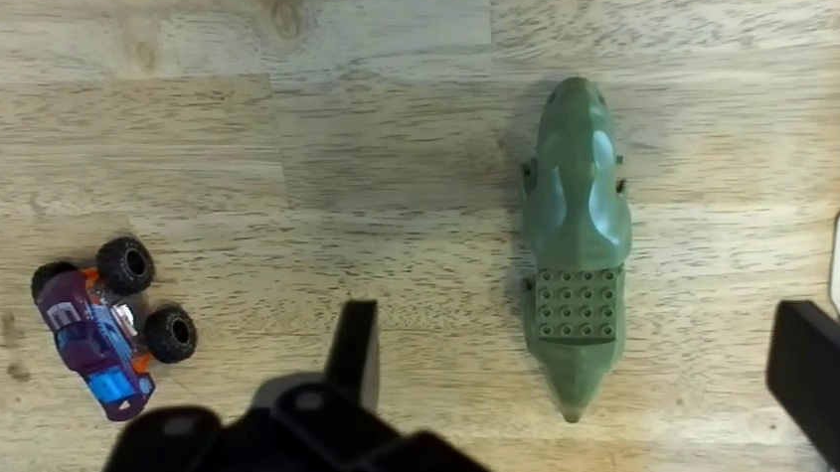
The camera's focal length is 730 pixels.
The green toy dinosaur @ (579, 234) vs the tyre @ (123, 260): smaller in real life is the tyre.
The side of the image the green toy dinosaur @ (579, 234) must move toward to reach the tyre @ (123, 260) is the left.
